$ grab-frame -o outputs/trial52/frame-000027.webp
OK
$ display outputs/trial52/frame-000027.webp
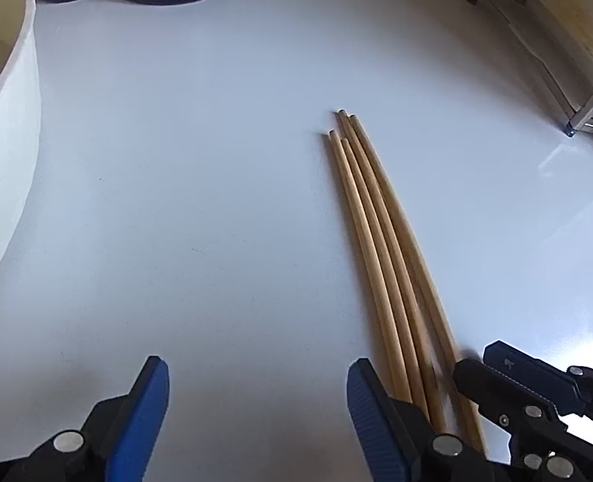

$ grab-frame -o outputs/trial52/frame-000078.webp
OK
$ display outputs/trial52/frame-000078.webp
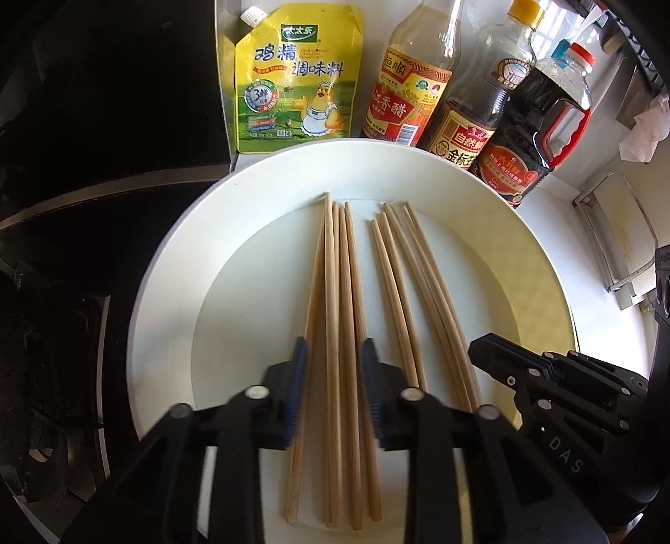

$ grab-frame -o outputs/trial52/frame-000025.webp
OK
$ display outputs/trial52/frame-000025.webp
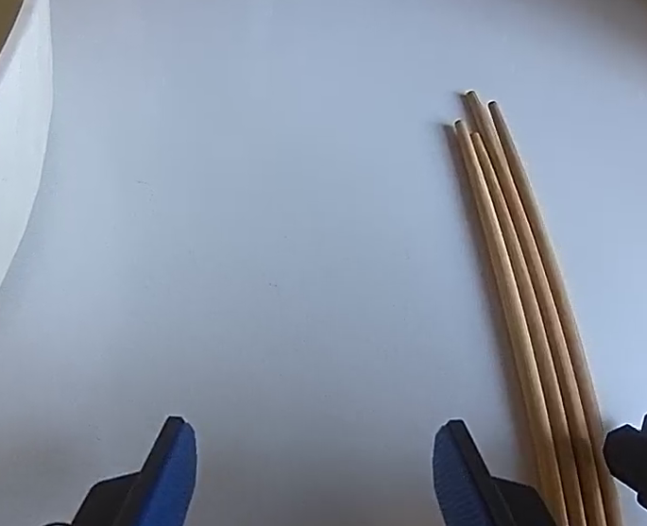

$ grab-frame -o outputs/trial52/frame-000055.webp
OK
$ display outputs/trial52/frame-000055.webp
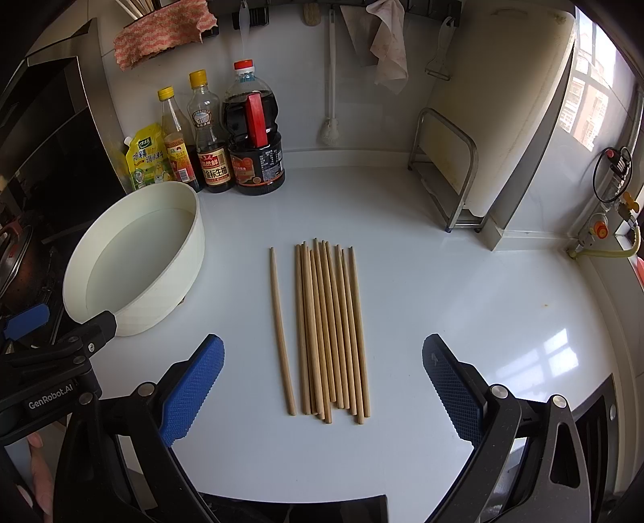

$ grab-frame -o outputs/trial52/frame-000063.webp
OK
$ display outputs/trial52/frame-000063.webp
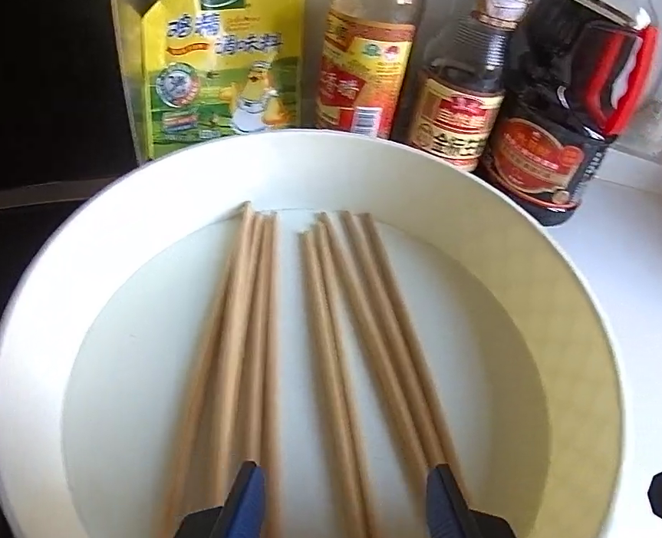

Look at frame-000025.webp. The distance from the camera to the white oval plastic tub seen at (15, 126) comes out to 0.13 metres.
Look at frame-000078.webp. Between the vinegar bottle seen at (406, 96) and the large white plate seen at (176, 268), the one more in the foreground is the large white plate.
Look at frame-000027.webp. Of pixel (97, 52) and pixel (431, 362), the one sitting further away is pixel (97, 52).
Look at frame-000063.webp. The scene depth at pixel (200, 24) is 0.32 metres.
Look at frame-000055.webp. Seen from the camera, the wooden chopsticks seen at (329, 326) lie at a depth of 0.29 metres.
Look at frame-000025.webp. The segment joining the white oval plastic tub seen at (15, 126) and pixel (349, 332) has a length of 0.12 metres.
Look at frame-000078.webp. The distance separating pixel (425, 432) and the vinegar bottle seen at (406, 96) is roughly 0.24 metres.
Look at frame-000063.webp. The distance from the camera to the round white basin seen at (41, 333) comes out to 0.20 metres.
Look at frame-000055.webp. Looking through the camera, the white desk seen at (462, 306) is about 0.31 metres away.
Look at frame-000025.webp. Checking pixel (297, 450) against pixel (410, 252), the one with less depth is pixel (297, 450).
